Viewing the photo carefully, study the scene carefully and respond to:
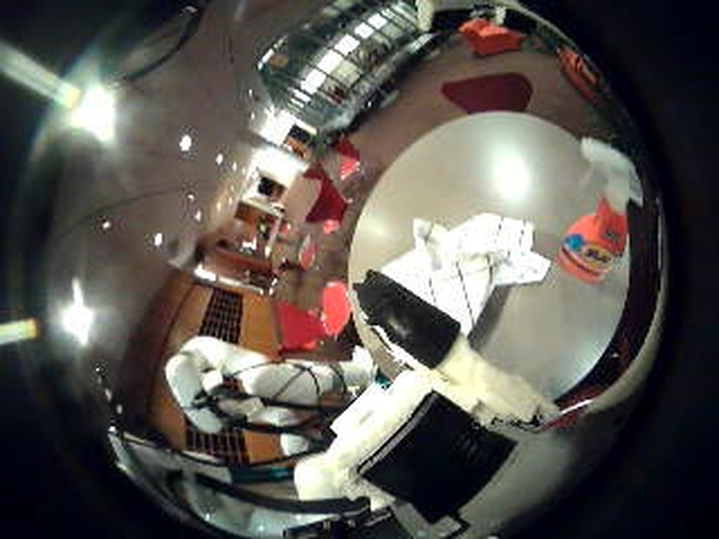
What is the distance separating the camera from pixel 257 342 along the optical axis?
2880 mm

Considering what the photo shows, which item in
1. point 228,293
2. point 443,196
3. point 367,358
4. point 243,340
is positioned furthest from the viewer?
point 228,293

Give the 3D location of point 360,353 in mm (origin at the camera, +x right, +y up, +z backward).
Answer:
(10, -349, -634)

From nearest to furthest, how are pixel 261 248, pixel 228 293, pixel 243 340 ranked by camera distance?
1. pixel 243 340
2. pixel 228 293
3. pixel 261 248

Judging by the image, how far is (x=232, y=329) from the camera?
9.150 feet

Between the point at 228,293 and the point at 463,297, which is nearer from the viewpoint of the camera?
the point at 463,297

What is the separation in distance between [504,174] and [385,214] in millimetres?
452

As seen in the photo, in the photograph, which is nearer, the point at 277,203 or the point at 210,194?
the point at 210,194

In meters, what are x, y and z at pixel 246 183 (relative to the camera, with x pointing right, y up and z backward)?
(-3.414, 2.517, -4.333)

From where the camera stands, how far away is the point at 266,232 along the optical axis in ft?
16.734

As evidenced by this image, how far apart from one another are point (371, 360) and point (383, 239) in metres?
0.461

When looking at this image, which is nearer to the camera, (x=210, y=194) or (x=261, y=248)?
(x=210, y=194)

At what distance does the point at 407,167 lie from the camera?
0.660m

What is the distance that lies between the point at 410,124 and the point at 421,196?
7.412 ft

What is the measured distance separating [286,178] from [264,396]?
5.788 m

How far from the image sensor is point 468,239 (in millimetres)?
386

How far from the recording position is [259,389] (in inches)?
11.18

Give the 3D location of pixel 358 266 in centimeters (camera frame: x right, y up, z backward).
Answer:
(0.1, -0.3, -72.7)

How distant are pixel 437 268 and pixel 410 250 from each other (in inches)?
9.44

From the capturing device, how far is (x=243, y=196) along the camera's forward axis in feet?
14.734

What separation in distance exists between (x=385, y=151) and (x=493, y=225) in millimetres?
2400

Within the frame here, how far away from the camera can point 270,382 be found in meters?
0.309

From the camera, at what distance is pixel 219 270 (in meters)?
4.013
